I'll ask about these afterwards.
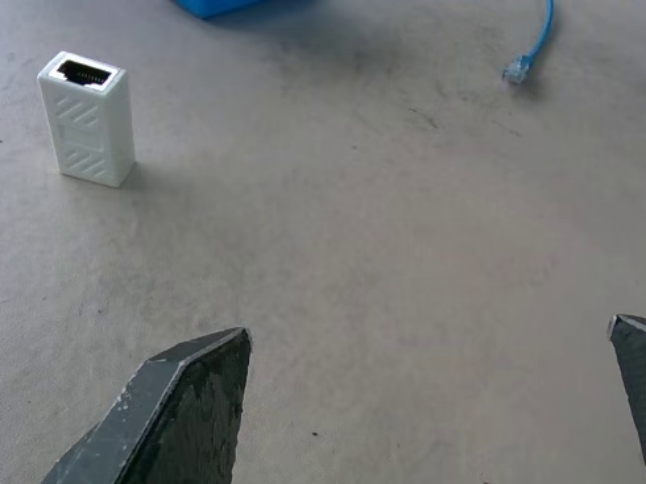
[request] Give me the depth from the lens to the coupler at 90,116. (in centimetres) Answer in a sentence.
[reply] The depth of the coupler at 90,116 is 17.0 cm.
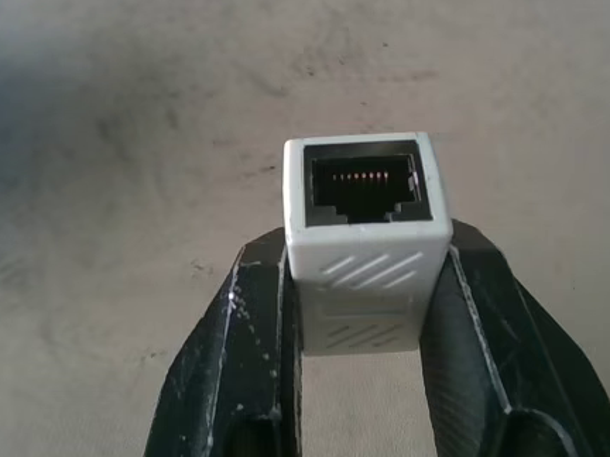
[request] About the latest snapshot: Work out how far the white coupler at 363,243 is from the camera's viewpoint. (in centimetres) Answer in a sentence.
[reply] The white coupler at 363,243 is at a depth of 7.5 cm.
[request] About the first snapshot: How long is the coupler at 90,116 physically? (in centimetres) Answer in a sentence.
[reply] The estimate for the length of the coupler at 90,116 is 4.2 cm.
